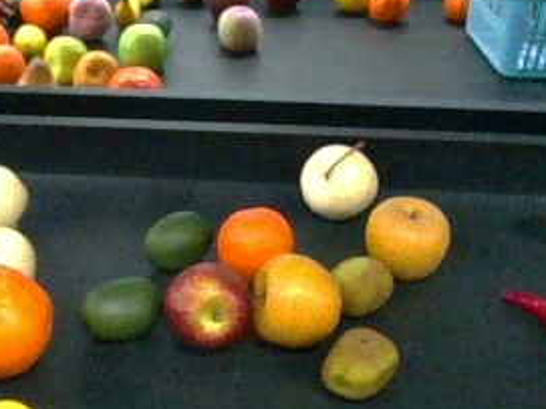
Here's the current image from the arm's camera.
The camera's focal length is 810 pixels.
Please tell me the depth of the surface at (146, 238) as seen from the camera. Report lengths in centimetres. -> 88.2 cm or so.
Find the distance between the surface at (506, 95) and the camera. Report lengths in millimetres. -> Approximately 1475 mm.
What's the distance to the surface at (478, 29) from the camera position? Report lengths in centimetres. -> Estimated at 167.4 cm.
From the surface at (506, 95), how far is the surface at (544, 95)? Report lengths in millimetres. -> I get 67 mm.
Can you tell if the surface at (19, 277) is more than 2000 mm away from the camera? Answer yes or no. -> No.
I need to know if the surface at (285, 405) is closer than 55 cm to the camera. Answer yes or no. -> No.
